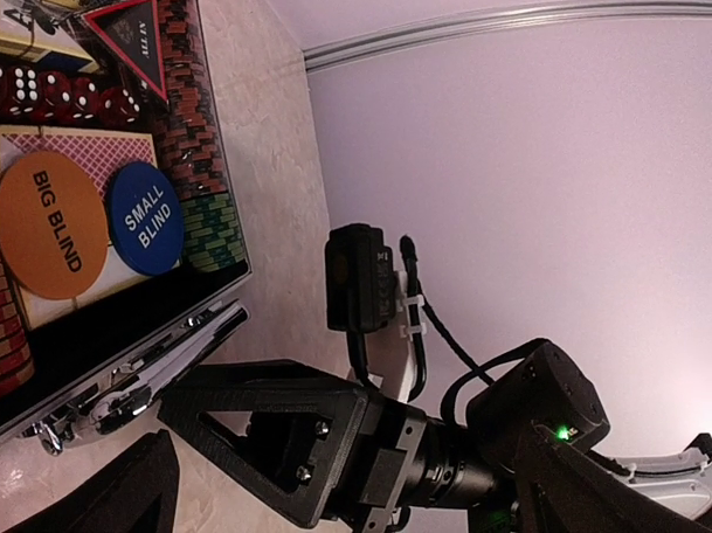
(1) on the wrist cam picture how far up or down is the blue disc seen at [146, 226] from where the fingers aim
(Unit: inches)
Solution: up by 1.1 inches
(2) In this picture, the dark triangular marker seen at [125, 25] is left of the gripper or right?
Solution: left
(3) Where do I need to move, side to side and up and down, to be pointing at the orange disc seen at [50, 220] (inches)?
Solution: left by 3.6 inches and up by 1.9 inches
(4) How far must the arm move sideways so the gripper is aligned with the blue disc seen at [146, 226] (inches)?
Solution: left by 3.1 inches
